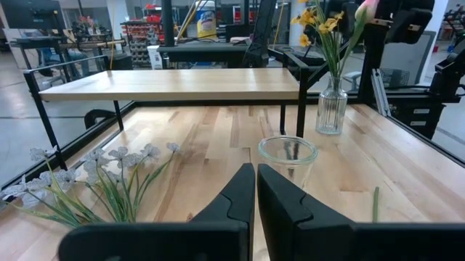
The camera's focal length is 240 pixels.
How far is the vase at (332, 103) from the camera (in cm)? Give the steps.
Real size ≈ 12.7 cm
Edge pixels: (329, 134), (335, 77)
Size in pixels = √((335 - 329)² + (134 - 77)²) = 57 px
Depth = focal length × real size / size in pixels = 240 × 12.7 / 57 = 53.5 cm
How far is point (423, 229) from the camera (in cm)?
3.5
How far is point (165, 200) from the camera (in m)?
0.375
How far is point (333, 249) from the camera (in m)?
0.040
